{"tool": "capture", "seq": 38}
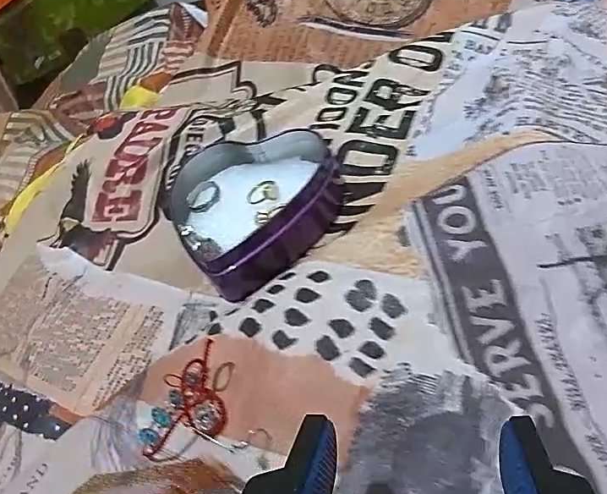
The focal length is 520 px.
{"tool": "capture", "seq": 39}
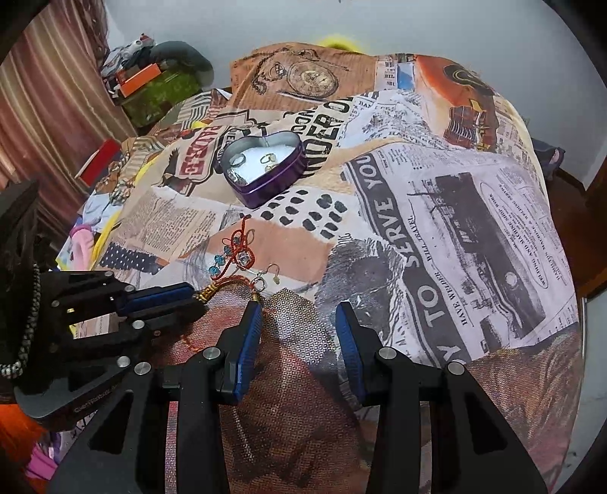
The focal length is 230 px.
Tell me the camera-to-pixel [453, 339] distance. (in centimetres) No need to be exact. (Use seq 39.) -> 11 cm.
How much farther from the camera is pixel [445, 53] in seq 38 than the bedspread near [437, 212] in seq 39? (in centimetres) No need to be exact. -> 19 cm.
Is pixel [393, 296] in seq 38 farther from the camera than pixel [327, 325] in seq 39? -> Yes.
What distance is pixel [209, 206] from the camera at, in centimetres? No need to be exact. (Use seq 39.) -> 27 cm.
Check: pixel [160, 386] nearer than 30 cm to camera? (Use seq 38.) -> Yes.
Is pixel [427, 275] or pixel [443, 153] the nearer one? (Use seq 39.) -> Pixel [427, 275].
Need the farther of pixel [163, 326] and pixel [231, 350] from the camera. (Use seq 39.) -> Pixel [163, 326].
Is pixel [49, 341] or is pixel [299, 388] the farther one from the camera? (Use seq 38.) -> Pixel [49, 341].
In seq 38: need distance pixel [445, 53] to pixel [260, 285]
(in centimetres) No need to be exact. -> 22 cm.
